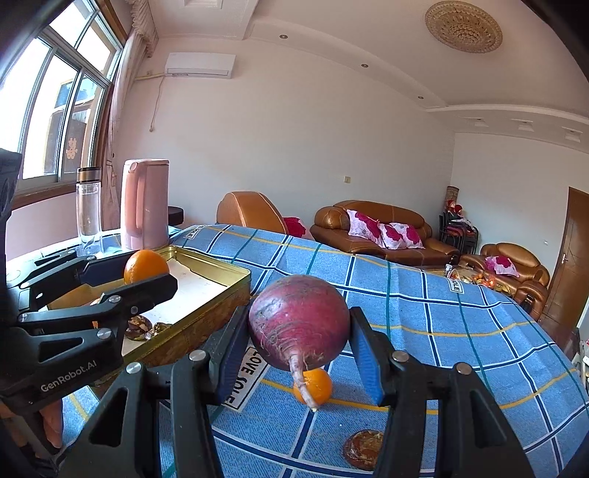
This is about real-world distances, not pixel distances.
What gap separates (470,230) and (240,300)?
412.1cm

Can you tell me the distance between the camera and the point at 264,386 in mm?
198

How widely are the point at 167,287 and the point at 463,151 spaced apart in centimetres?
500.8

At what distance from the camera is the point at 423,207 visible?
3521 millimetres

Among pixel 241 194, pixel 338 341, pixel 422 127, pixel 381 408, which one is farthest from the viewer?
pixel 422 127

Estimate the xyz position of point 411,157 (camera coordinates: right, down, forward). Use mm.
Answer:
(1875, -1562, 3127)

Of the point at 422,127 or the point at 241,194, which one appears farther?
the point at 422,127

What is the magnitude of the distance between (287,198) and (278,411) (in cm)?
265.9

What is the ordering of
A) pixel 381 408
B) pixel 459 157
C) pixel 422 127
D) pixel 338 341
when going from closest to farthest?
pixel 338 341, pixel 381 408, pixel 422 127, pixel 459 157

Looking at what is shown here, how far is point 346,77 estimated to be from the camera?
7.735 feet

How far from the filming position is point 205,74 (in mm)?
1753

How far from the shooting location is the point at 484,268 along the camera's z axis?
2.27 meters

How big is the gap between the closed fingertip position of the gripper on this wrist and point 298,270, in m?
0.31

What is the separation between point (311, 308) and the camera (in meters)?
0.10

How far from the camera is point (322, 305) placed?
0.10m

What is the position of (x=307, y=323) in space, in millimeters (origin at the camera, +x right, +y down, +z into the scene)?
(4, 30, 93)

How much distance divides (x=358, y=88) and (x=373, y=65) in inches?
17.48

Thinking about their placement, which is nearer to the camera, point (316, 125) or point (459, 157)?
point (316, 125)

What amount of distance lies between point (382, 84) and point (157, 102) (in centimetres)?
310.1

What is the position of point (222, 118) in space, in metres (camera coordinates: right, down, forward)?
(-0.832, -1.504, 2.111)

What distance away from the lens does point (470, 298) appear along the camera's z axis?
0.35 metres

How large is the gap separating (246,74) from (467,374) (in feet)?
9.65

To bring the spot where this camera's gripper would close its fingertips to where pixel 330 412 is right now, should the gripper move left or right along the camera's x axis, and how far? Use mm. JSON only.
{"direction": "right", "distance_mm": 31}

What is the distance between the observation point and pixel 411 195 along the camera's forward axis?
10.949 ft

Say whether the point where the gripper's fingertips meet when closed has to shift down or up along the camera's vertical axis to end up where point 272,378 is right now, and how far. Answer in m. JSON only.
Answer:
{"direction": "down", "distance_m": 0.095}

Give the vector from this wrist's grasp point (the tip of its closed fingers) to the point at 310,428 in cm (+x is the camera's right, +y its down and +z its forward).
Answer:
(1.1, 11.8, 2.5)
